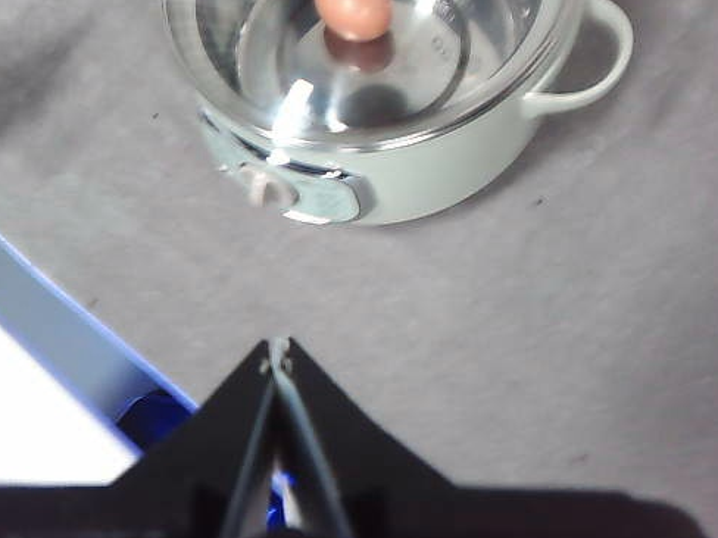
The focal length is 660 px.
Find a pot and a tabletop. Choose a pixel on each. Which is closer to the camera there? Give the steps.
Pot: pixel (414, 187), depth: about 39.1 cm
Tabletop: pixel (561, 319), depth: about 43.3 cm
Depths: 39.1 < 43.3
Closer: pot
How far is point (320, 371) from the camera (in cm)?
11.2
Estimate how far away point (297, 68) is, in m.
0.50
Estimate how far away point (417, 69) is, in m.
0.48
